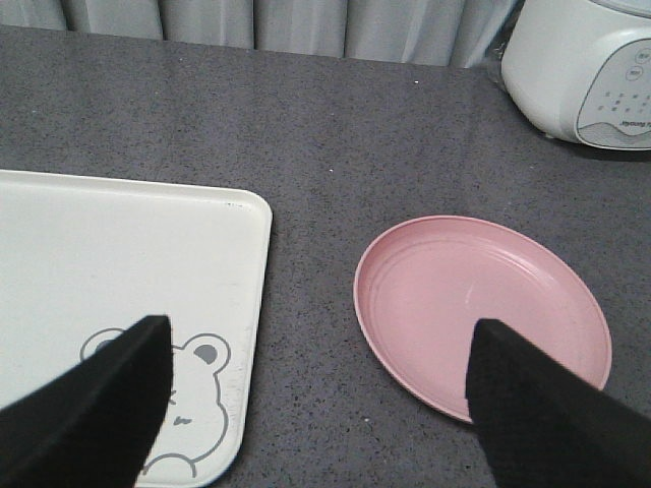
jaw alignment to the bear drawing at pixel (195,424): left: 8.1 centimetres; down: 16.8 centimetres
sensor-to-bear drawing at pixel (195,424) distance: 33.1 centimetres
